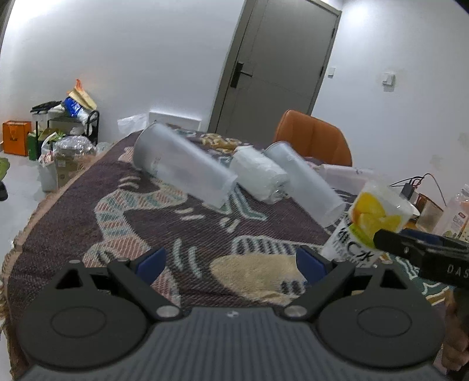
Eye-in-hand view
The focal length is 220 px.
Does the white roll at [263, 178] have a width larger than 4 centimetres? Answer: yes
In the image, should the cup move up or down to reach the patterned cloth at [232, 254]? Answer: down
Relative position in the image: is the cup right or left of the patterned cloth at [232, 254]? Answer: right
